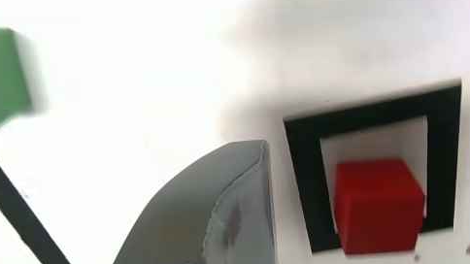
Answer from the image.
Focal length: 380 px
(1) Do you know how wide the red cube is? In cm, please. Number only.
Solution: 5.3
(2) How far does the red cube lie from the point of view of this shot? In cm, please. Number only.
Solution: 20.2
